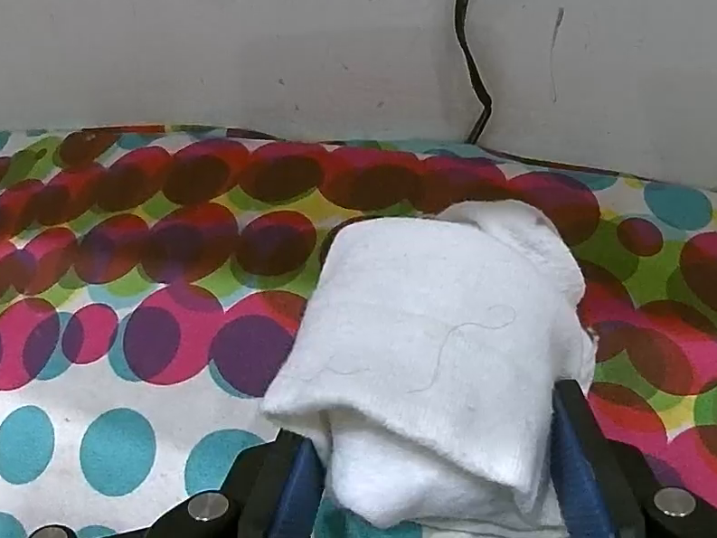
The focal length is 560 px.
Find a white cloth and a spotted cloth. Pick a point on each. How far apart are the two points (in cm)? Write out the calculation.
White cloth: pixel (437, 338), depth ≈ 9.5 cm
Spotted cloth: pixel (106, 293), depth ≈ 15.2 cm
Gap in the image plane ≈ 10.3 cm
Depth gap = 15.2 − 9.5 = 5.7 cm
Straight-line distance = √(gap in the image plane² + depth gap²) = √(10.3² + 5.7²) = 11.8 cm
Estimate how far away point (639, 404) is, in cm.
12.8
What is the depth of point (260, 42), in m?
0.171
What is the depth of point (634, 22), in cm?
14.4
